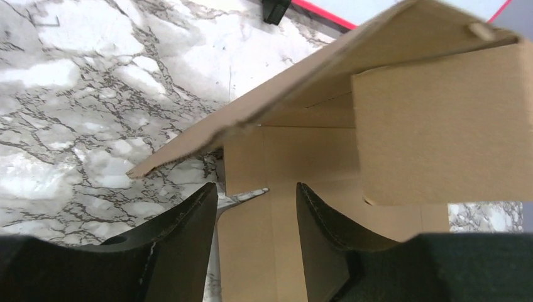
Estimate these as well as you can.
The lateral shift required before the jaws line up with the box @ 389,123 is 5.3 centimeters right.
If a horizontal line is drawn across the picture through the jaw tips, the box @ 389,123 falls above it.
